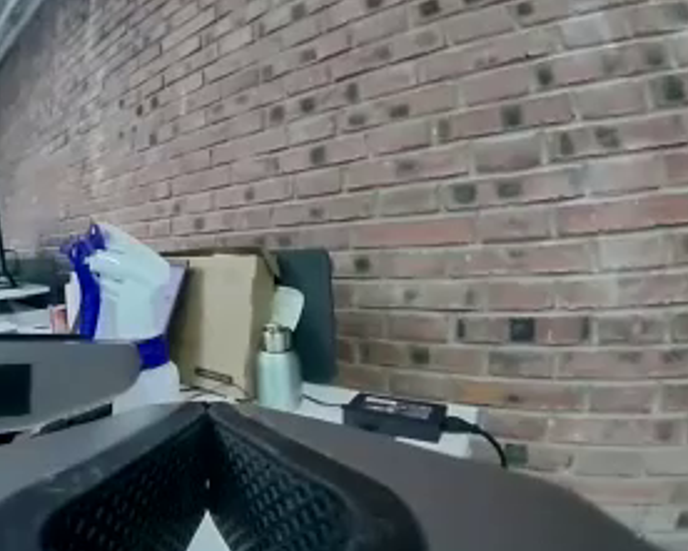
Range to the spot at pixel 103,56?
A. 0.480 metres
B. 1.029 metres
B.
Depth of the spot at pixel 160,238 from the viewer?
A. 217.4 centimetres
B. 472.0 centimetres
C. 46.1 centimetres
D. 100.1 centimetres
D.
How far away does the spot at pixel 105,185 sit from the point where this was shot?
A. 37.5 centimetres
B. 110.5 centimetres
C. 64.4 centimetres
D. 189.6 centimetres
B.
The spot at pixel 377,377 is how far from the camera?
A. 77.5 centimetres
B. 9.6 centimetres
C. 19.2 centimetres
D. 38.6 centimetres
A.
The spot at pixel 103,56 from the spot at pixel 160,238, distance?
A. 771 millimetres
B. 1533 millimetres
A.
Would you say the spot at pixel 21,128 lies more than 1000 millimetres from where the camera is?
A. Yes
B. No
A.
